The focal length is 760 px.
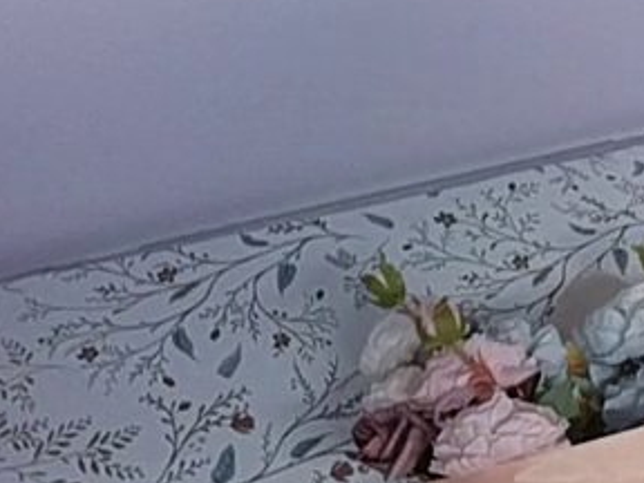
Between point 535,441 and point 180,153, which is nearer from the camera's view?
point 535,441

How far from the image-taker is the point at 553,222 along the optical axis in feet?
2.118

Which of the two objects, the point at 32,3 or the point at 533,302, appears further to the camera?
the point at 533,302

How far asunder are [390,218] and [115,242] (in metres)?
0.233

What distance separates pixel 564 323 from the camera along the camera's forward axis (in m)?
0.552

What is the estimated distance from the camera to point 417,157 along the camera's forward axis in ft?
2.196

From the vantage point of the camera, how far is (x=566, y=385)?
16.95 inches

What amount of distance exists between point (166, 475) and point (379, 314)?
0.658ft

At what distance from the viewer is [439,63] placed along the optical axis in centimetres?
60.5

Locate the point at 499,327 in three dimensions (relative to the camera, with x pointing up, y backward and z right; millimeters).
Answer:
(-66, -564, 133)

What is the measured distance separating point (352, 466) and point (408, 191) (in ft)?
0.891

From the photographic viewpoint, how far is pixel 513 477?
37.9 cm

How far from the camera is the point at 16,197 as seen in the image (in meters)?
0.559

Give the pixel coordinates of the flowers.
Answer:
(502,405)

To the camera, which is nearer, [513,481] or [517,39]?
[513,481]

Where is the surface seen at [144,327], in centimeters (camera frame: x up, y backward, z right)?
(-6.5, -56.0, -13.3)

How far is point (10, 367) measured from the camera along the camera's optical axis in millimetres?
528

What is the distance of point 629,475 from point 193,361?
30.8 cm
